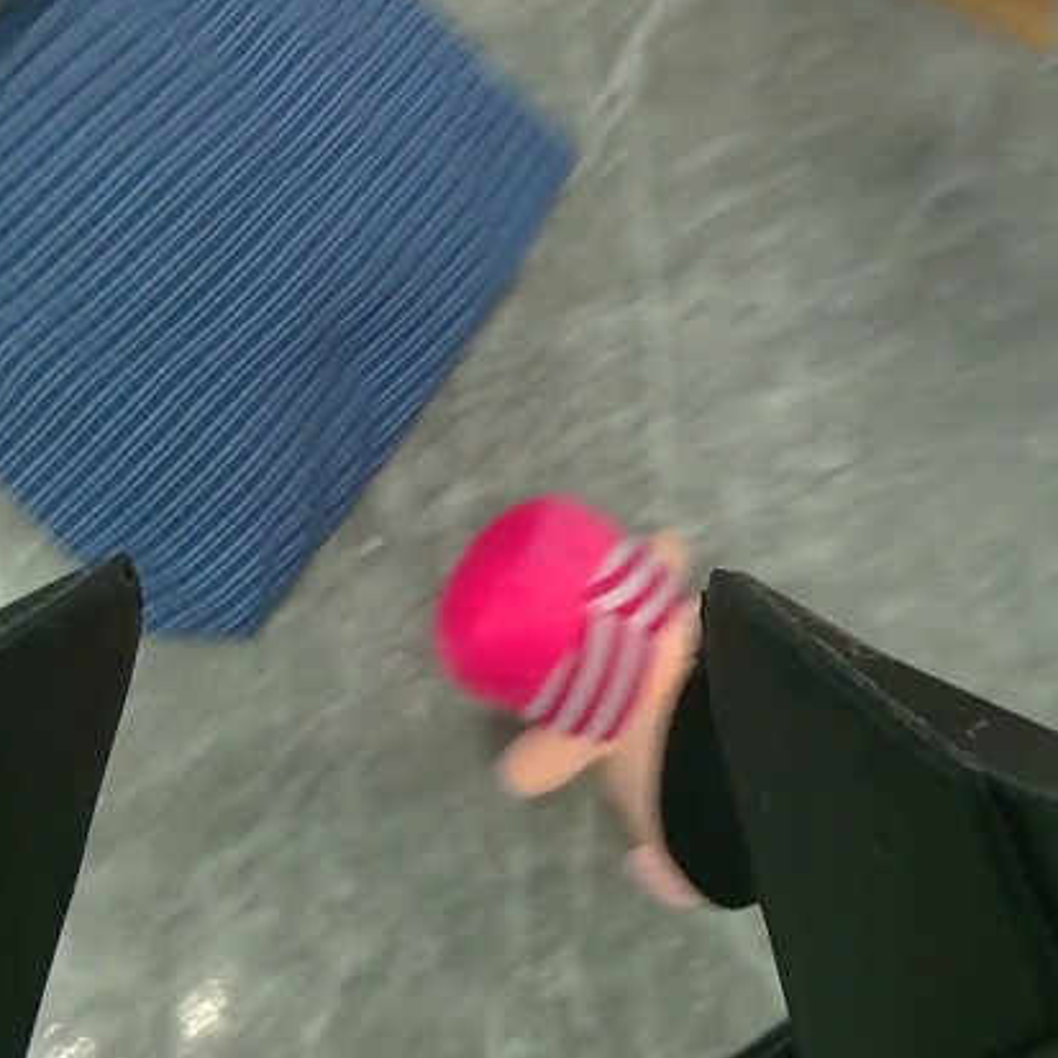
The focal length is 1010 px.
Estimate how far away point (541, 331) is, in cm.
47.9
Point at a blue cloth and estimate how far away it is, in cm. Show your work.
Position in the image: (234, 195)
Opposite edges: (0, 23), (400, 431)
Size in the image = √((400 − 0)² + (431 − 23)²) = 571 px
True size ≈ 22.1 cm
Depth = focal length × true size / size in the image = 1010 × 22.1 / 571 = 39.1 cm
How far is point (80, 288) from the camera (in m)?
0.369
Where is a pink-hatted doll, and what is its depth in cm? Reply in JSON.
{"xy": [569, 618], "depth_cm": 37.4}
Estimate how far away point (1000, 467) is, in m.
0.543
